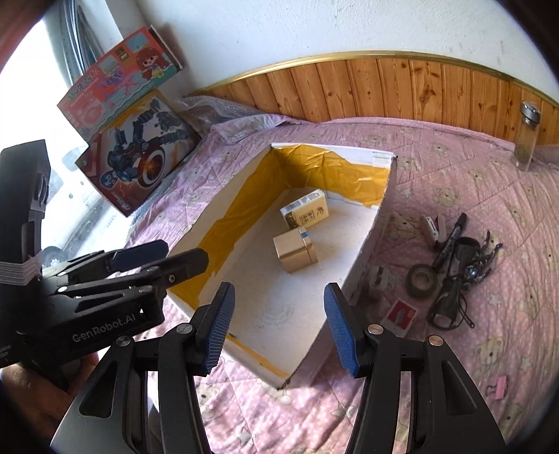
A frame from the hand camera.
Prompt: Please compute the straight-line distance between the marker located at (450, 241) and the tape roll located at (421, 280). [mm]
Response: Roughly 84 mm in a straight line.

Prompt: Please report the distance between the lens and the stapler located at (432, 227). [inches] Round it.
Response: Around 11 in.

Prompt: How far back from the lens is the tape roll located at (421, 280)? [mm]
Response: I'd say 243 mm.

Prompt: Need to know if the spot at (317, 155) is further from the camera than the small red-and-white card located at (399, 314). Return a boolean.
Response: True

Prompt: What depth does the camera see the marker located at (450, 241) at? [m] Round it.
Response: I'd estimate 0.25 m.

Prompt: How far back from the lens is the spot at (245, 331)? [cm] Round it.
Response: It's roughly 29 cm from the lens.

